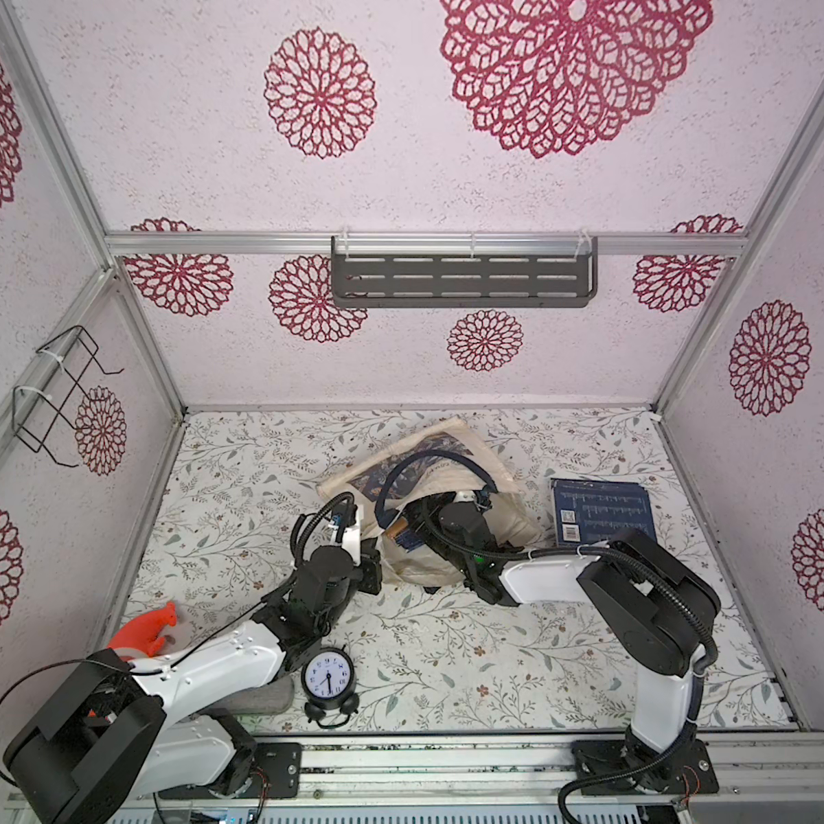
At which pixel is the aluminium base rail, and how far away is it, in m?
(757, 767), 0.770 m
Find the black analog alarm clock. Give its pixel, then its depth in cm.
(327, 674), 81.6 cm
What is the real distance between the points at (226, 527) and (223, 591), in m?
0.141
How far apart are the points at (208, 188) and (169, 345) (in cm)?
38.1
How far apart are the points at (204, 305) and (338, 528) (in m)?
0.628
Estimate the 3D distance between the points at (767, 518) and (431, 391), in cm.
73.2
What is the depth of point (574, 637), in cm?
88.8
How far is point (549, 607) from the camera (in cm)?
92.1
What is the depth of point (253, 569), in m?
0.972
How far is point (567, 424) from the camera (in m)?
1.214
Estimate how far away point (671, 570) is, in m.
0.535
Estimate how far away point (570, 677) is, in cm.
84.5
